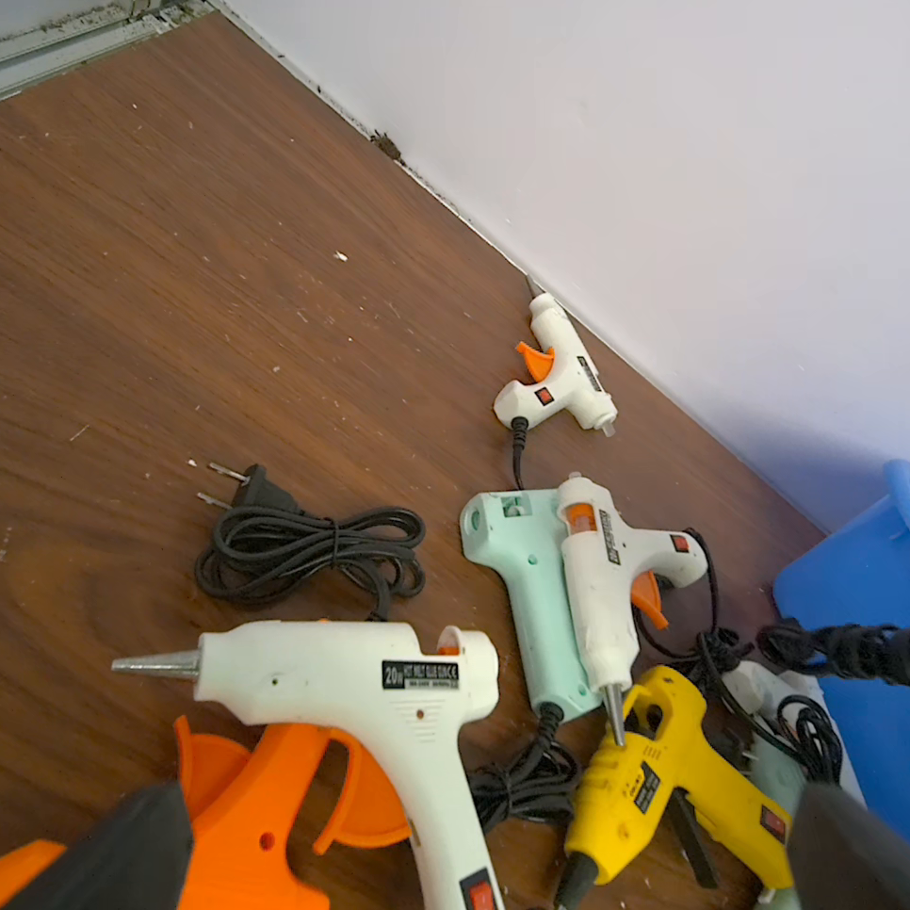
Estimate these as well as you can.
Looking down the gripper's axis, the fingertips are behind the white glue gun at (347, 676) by 9.0 cm.
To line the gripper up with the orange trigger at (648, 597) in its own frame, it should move 9.2 cm right and 13.7 cm down.
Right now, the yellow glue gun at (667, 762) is 24.2 cm from the gripper tips.
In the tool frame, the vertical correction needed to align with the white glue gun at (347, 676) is 7.1 cm down.
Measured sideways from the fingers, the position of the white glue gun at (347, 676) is 4.2 cm left.
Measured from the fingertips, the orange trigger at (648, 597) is 26.3 cm away.
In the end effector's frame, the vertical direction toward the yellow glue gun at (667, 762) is down.
